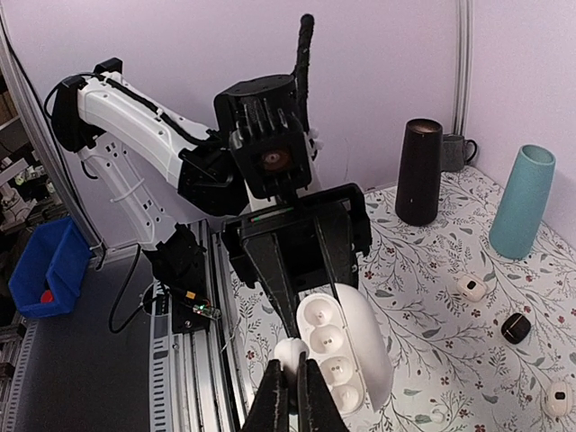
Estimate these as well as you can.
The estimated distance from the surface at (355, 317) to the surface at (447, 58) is 78.7 cm.
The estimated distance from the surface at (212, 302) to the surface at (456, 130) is 77.7 cm.
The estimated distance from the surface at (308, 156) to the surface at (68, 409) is 59.0 cm.
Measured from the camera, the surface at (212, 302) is 53.9 cm away.
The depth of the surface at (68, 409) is 36.9 cm.
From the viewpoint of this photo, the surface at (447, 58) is 65.4 cm away.
